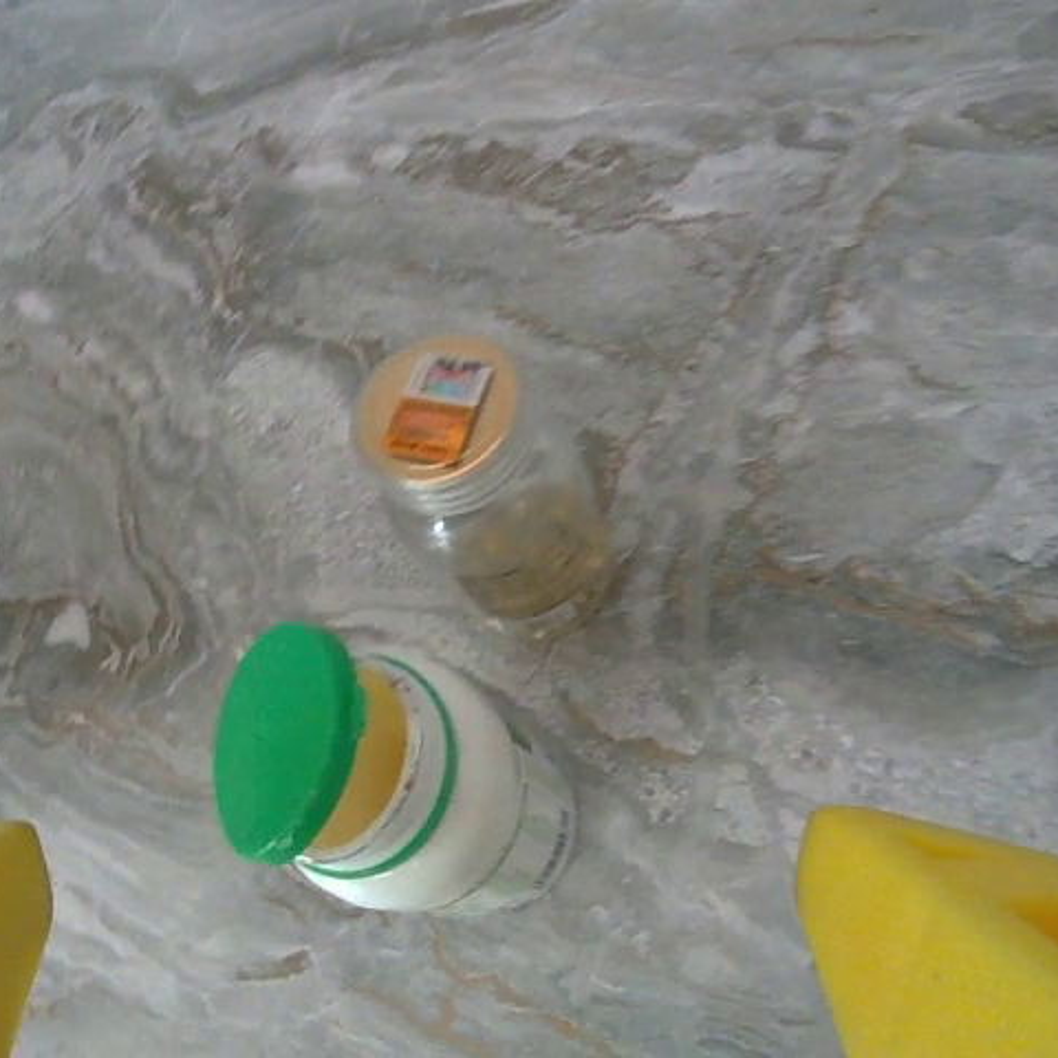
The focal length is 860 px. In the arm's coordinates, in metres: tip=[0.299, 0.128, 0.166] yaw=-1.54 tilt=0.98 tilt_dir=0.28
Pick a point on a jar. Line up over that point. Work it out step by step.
Jar: pixel (369, 770)
Going straight down, the gripper lands at: (632, 931)
Gap right in the picture ≈ -0.022 m
Gap up in the picture ≈ 0.019 m
Picture right, in the arm's axes = (cos(yaw), sin(yaw)) = (cos(-1.54), sin(-1.54)) = (0.031, -1.000)
Picture up, in the arm's axes = (-sin(yaw), cos(yaw)) = (1.000, 0.031)
Move = gap right × picture right + gap up × picture up = -0.022 × (0.031, -1.000) + 0.019 × (1.000, 0.031) = (0.018, 0.023) m
New position = tip + move = (0.299, 0.128) + (0.018, 0.023) = (0.317, 0.151) m
Distance to move = √(0.018² + 0.023²) = 0.029 m
Lined up to begin with (within 0.02 m)? 0.029 ≥ 0.02, so no
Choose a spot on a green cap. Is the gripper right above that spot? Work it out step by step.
Green cap: pixel (294, 704)
Going straight down, the gripper lands at: (632, 931)
Gap right in the picture ≈ -0.033 m
Gap up in the picture ≈ 0.029 m
Picture right, in the arm's axes = (cos(yaw), sin(yaw)) = (cos(-1.54), sin(-1.54)) = (0.031, -1.000)
Picture up, in the arm's axes = (-sin(yaw), cos(yaw)) = (1.000, 0.031)
Move = gap right × picture right + gap up × picture up = -0.033 × (0.031, -1.000) + 0.029 × (1.000, 0.031) = (0.028, 0.034) m
New position = tip + move = (0.299, 0.128) + (0.028, 0.034) = (0.327, 0.162) m
Distance to move = √(0.028² + 0.034²) = 0.044 m
Lined up (within 0.02 m)? 0.044 ≥ 0.02, so no
